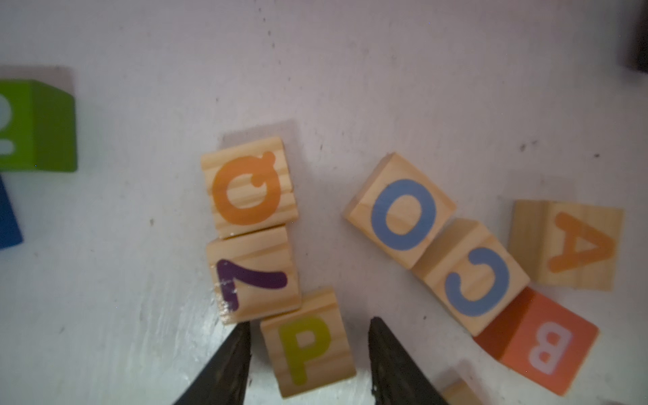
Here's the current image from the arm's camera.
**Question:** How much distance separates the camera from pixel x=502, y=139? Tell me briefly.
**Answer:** Pixel x=502, y=139 has a depth from the camera of 3.9 in.

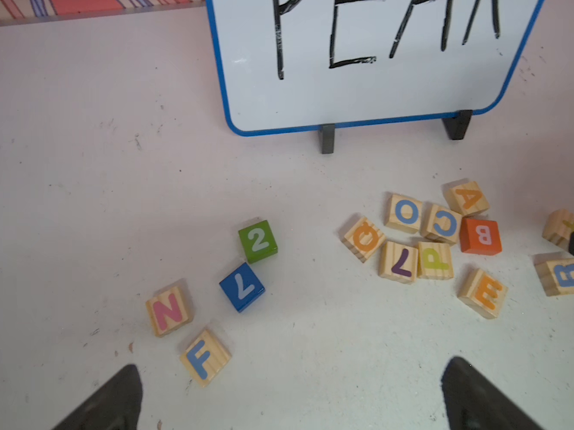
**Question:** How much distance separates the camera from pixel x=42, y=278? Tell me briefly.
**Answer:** Pixel x=42, y=278 has a depth from the camera of 10.2 in.

